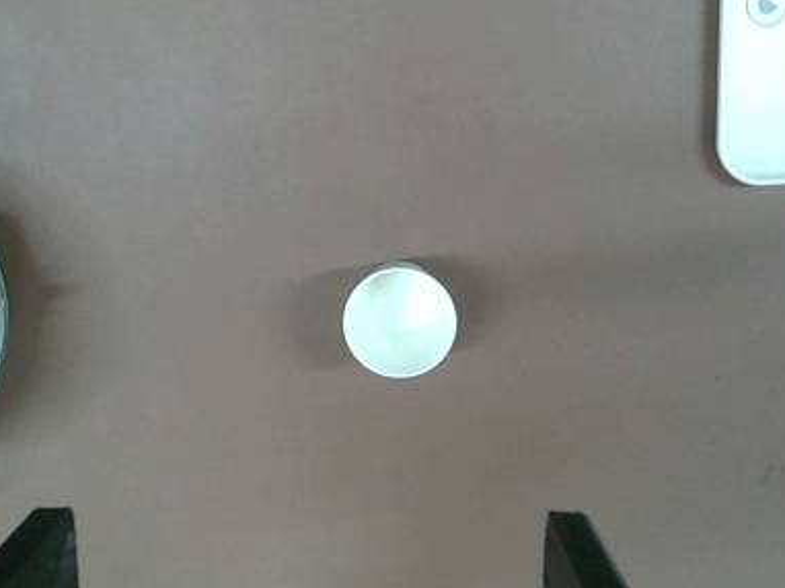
Input: is the cup at (x=401, y=317) left of the jaws
Answer yes or no.
Output: no
Input: how far forward must the claw go to be level with the cup at (x=401, y=317)
Output: about 0.382 m
